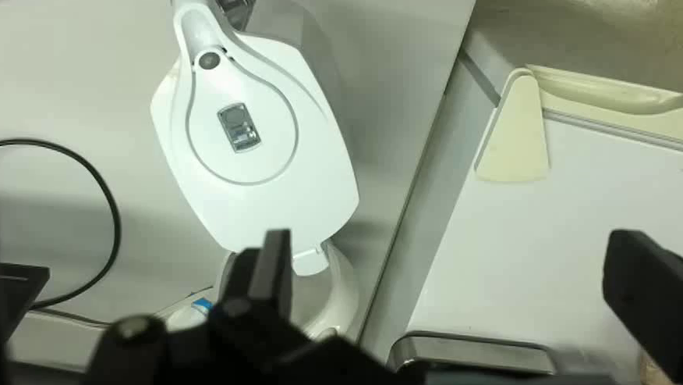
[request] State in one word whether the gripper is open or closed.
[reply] Open
[request] What's nearer the camera in this picture, pixel x=405, y=355 or the white plastic lidded pitcher located at x=242, y=133?
[reply] the white plastic lidded pitcher located at x=242, y=133
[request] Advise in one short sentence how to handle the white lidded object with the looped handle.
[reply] Grip it firmly by the handle and keep it level in case there is liquid inside.
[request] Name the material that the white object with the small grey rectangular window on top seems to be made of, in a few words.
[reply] White plastic
[request] what depth is pixel x=324, y=104 at
I need it in mm.
[reply] 456 millimetres
[request] Is the separation between pixel x=51, y=15 and the camera under 400 millimetres?
[reply] no
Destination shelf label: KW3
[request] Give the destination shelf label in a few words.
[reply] KW3
